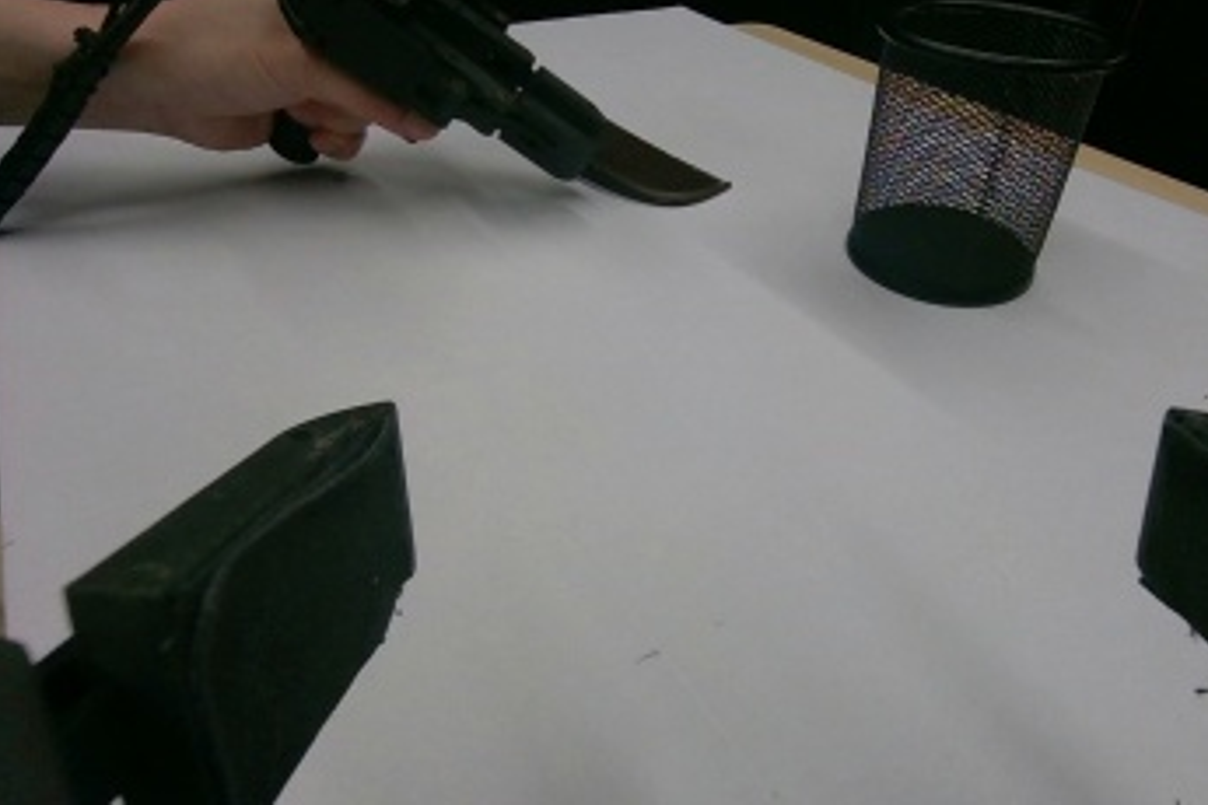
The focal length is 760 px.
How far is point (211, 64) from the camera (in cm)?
31.2
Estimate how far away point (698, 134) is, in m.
0.449
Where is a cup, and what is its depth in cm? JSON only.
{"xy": [996, 68], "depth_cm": 25.5}
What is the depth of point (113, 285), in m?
0.296
